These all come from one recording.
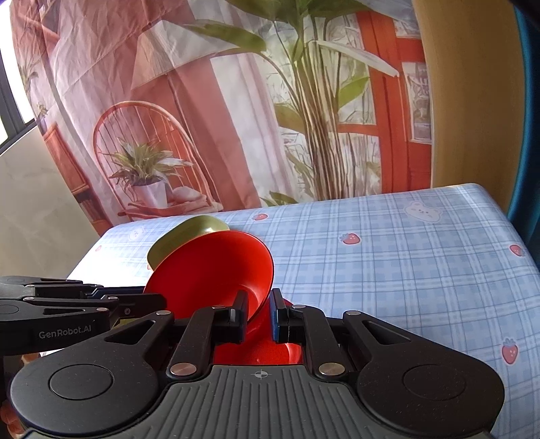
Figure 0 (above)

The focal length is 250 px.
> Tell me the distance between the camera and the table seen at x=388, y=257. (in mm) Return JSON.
{"estimate_mm": 302}
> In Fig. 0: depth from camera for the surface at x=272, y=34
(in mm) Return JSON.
{"estimate_mm": 337}
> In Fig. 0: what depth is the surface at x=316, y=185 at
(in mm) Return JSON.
{"estimate_mm": 524}
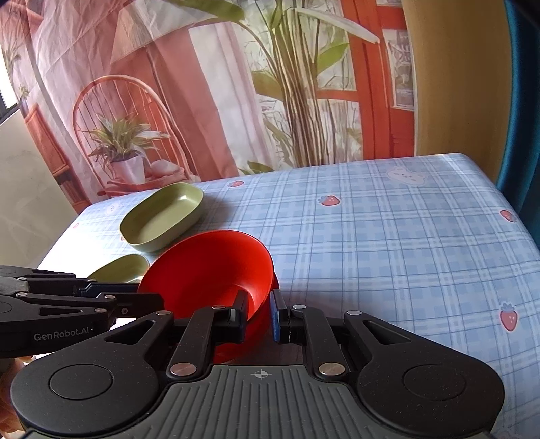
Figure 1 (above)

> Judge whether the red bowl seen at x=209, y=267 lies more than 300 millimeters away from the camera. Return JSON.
{"estimate": false}
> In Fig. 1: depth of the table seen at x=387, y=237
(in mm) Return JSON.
{"estimate_mm": 262}
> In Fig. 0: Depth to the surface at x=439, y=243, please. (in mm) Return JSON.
{"estimate_mm": 283}
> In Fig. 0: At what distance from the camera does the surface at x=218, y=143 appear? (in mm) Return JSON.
{"estimate_mm": 531}
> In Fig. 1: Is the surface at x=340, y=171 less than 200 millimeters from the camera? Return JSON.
{"estimate": false}
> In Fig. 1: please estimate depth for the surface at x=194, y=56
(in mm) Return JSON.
{"estimate_mm": 393}
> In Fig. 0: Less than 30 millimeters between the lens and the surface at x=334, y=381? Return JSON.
{"estimate": false}
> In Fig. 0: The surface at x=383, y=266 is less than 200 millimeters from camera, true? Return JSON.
{"estimate": false}
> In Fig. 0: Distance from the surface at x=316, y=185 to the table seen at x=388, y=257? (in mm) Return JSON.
{"estimate_mm": 264}
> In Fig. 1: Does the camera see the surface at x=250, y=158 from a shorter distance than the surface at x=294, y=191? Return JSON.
{"estimate": false}
